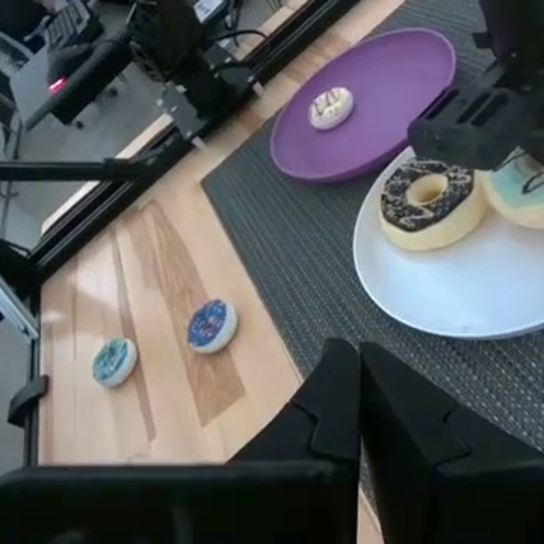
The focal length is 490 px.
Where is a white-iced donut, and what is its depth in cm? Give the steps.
Location: (333, 105)
Edge pixels: (310, 119), (352, 98)
Apparent size = sqrt((352 - 310)**2 + (119 - 98)**2) = 47 px
True size ~ 4.7 cm
Distance = focal length * true size / apparent size = 490 * 4.7 / 47 = 49.0 cm
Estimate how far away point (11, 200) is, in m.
3.411
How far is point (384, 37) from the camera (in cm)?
50.9
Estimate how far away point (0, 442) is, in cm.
202.1
